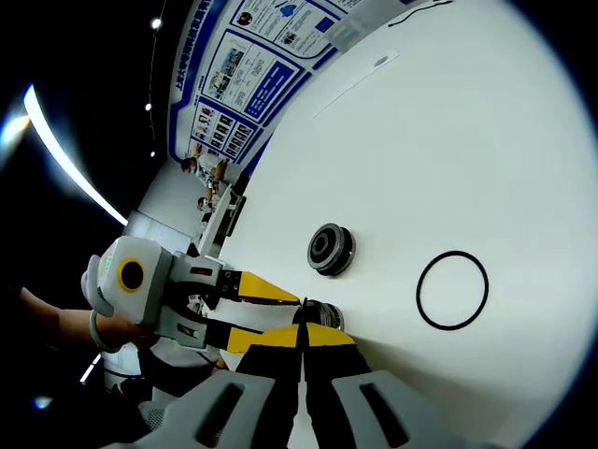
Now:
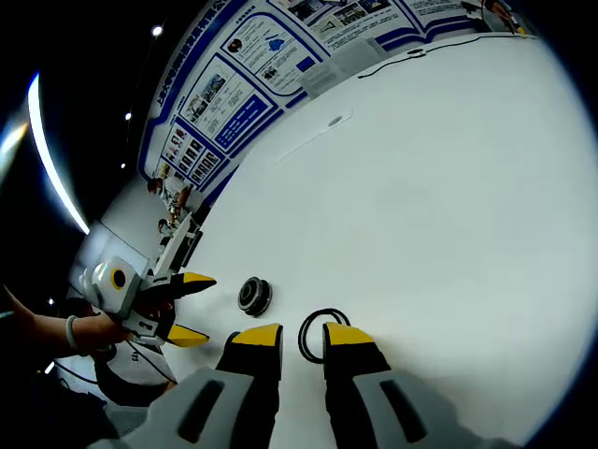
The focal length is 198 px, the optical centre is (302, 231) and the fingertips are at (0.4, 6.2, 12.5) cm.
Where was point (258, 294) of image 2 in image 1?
[339, 246]
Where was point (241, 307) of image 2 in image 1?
[313, 265]
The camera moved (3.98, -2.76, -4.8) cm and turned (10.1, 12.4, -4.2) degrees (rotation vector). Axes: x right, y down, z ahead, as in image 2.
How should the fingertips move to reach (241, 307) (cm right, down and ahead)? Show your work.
Match in image 1: (313, 265)
Lens distortion: too large to triangulate
Depth by eye ≈ 19.9 cm
Right of the camera ≈ -6.7 cm
Down from the camera ≈ 8.3 cm
From the fingertips = (right, down, depth) − fingertips = (-6.7, 8.3, 19.9) − (0.4, 6.2, 12.5) = (-7.1, 2.1, 7.4) cm
Between the fingers? no
